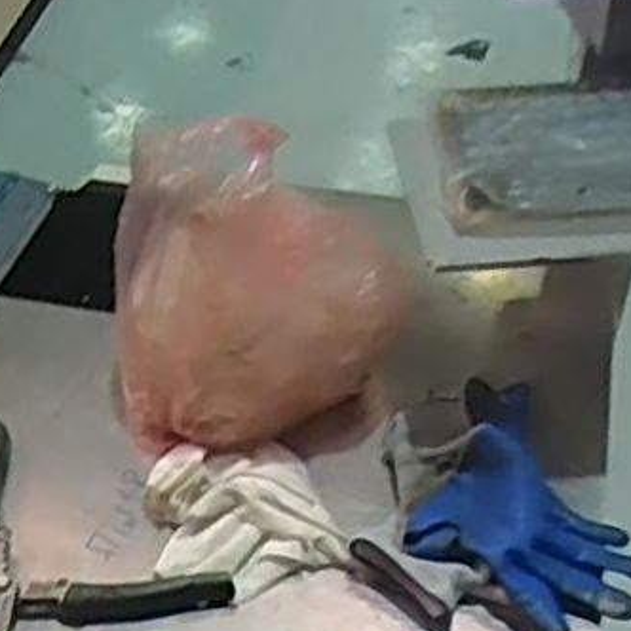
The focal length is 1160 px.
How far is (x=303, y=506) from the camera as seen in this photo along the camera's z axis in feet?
2.48

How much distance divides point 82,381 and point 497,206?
0.33 metres

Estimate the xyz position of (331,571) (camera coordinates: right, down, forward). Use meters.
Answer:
(0.011, 0.166, 0.742)

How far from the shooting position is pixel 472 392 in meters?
0.81

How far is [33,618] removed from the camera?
706mm

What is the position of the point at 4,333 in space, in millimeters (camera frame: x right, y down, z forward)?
(-250, 14, 919)

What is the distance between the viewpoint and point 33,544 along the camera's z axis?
737 mm

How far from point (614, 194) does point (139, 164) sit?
305mm

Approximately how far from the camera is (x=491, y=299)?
96.3 cm

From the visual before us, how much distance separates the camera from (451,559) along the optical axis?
2.394 feet

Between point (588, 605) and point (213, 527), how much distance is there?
0.24 m

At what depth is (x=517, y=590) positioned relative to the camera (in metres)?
0.72

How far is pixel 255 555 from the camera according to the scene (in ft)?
2.44

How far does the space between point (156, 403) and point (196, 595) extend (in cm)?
14.5

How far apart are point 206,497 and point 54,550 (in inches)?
4.19

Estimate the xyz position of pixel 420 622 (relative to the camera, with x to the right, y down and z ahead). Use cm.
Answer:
(6.6, 19.3, 72.3)

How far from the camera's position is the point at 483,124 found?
0.82 meters
